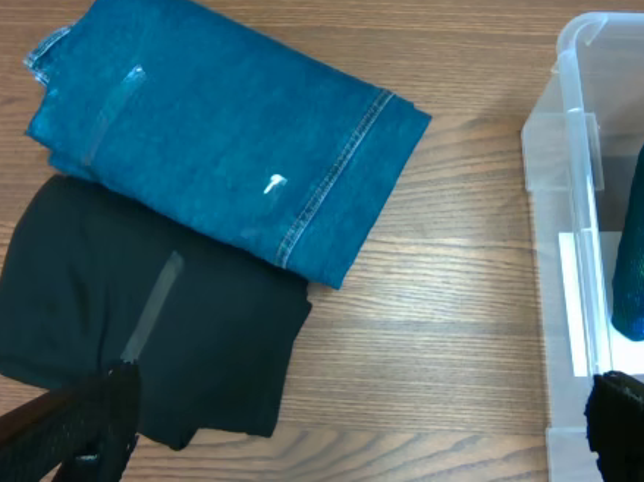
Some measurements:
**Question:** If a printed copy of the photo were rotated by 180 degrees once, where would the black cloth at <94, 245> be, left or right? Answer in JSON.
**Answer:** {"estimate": "right"}

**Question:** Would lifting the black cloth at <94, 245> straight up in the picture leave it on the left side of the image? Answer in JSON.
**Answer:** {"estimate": "yes"}

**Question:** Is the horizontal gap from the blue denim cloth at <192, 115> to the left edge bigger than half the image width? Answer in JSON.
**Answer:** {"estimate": "no"}

